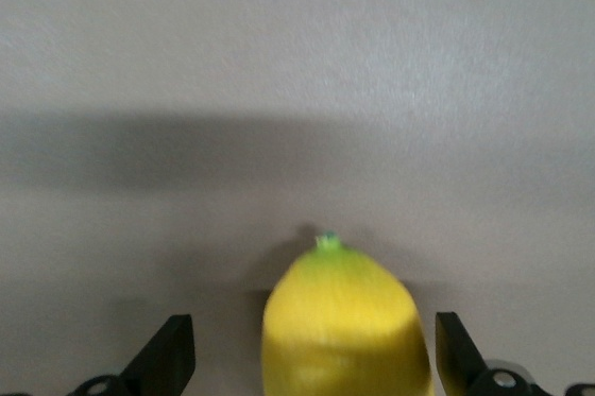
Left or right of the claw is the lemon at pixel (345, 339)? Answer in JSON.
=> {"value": "right"}
